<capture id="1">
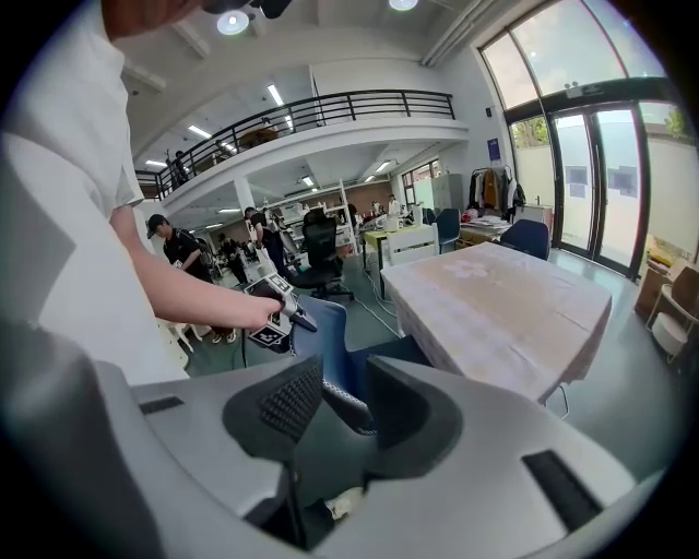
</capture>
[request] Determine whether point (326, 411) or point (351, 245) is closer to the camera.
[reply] Point (326, 411)
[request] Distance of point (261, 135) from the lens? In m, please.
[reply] 2.91 m
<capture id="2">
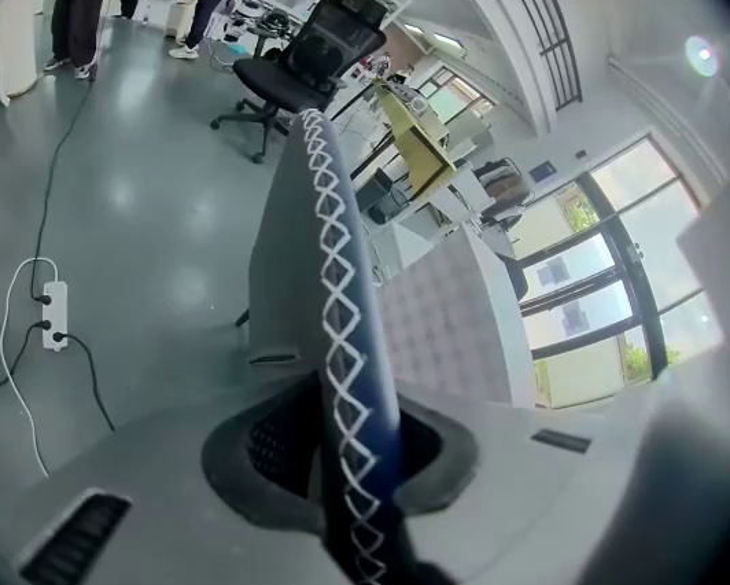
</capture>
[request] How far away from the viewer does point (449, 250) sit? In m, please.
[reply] 0.61 m
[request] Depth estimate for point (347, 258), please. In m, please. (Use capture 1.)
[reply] 3.79 m
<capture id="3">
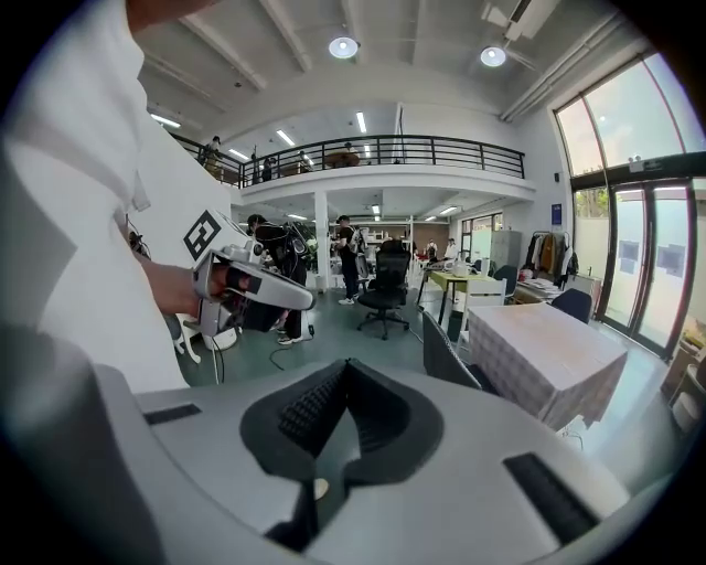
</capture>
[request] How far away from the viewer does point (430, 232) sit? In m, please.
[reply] 5.61 m
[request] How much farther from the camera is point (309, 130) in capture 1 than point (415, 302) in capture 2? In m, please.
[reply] 1.85 m
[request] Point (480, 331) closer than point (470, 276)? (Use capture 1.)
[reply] Yes
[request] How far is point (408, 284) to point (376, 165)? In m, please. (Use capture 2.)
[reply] 2.21 m
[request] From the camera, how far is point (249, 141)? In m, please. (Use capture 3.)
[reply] 4.75 m
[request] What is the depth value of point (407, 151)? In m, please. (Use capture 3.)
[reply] 3.34 m
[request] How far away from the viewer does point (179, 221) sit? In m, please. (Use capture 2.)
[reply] 0.65 m
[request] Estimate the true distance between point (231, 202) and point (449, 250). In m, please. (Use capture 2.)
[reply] 1.01 m
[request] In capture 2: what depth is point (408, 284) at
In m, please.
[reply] 0.71 m
